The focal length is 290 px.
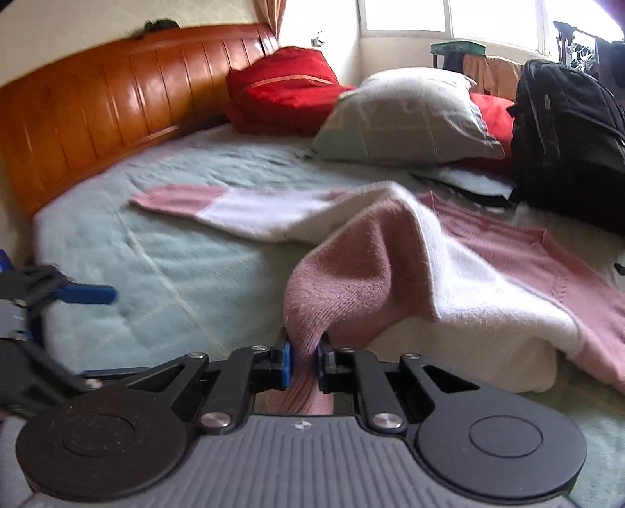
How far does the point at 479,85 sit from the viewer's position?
117.6 cm

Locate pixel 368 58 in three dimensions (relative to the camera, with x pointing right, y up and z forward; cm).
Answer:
(58.5, 186.1, 204.1)

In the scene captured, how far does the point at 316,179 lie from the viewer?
553 mm

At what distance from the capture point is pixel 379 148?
580mm

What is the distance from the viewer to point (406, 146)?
1.799ft

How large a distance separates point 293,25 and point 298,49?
69.1 cm

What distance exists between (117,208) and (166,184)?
0.129m

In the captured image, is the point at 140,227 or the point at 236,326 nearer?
the point at 236,326

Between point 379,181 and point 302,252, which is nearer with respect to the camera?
point 302,252

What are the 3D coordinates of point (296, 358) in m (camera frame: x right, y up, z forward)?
(-0.003, -0.036, 0.113)

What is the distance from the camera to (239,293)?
300 millimetres

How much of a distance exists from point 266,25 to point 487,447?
1885 millimetres

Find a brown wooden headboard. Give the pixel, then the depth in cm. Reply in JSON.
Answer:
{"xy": [102, 102], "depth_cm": 78.8}

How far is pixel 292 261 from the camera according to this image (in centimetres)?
33.6

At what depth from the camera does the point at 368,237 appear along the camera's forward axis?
0.486ft

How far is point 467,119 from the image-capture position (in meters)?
0.493

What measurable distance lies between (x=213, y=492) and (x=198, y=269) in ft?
1.078

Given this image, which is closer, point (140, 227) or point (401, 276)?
point (401, 276)

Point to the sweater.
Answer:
(391,274)
